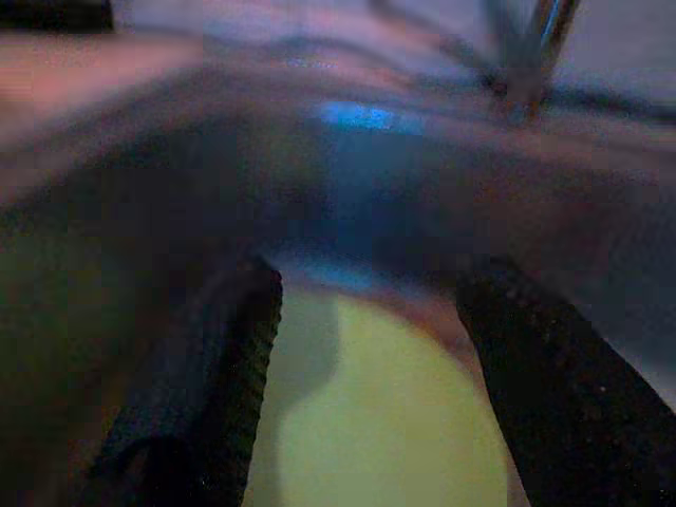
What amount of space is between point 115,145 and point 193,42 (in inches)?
7.97

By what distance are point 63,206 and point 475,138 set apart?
0.26 m

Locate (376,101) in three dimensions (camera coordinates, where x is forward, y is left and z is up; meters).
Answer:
(0.323, -0.029, 0.113)

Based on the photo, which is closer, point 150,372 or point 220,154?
point 150,372

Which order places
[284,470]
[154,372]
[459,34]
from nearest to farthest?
1. [154,372]
2. [284,470]
3. [459,34]

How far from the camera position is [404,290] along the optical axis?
0.37m

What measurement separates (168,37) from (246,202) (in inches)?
7.81

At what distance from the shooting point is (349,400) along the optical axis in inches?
9.40

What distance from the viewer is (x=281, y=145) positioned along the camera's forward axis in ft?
1.07

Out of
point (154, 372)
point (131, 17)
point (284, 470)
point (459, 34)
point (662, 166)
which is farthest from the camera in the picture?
point (131, 17)

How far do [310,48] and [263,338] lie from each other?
363mm

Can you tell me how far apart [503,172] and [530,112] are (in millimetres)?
52

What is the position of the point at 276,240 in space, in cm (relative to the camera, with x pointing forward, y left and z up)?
(36.3, 5.4, 0.7)

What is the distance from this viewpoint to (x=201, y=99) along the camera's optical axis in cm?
30.1

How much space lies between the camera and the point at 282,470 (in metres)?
0.21

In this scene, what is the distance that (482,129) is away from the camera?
0.30 meters

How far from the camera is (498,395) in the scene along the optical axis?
0.271 feet

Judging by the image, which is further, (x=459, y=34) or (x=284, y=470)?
(x=459, y=34)

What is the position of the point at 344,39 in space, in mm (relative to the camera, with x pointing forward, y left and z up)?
(372, -5, 185)

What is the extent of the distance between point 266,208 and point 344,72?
0.14m

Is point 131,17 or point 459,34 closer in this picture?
point 459,34

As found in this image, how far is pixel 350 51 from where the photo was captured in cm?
37.3

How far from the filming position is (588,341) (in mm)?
67
